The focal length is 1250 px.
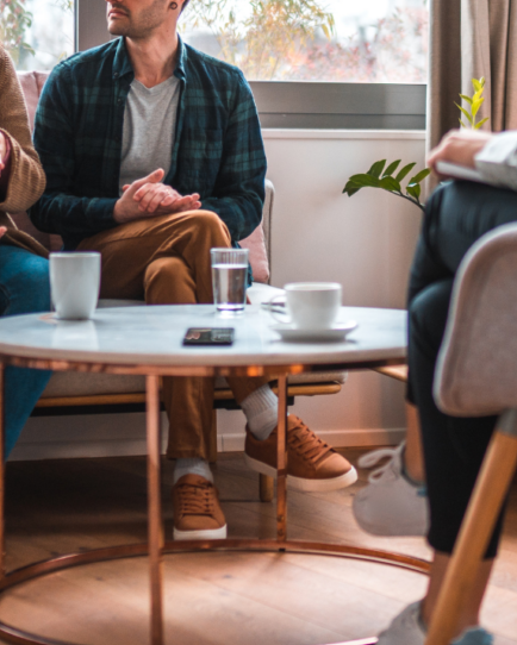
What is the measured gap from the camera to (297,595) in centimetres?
199

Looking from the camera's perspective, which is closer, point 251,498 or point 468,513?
point 468,513

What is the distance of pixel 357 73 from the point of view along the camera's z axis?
3340 mm

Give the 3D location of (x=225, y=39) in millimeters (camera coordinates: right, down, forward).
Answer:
(-87, -738, 3245)

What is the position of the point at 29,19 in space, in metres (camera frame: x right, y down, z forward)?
(-0.57, -0.76, 3.14)

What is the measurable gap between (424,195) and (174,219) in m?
0.96

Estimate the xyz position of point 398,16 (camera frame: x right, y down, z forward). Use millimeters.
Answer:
(379, -833, 3346)

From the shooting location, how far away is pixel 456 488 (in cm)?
150

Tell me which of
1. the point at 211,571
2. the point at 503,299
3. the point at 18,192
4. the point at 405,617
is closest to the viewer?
the point at 503,299

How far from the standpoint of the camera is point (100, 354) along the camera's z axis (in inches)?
62.4

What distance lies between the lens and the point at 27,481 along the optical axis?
9.45 feet

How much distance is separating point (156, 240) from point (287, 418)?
44 centimetres

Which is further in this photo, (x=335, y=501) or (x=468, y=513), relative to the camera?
(x=335, y=501)

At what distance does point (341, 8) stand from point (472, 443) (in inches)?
81.3

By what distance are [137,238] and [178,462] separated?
1.52 ft

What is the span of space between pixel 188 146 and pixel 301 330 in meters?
1.14

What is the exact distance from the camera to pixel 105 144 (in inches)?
109

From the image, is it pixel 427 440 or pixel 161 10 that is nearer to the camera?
pixel 427 440

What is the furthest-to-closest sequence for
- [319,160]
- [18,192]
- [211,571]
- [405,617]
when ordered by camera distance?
[319,160] > [18,192] > [211,571] > [405,617]

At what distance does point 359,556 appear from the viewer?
2.14 m

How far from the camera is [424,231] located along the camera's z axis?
154 centimetres

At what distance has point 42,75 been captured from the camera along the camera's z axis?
293 cm

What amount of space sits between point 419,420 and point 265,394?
985 mm
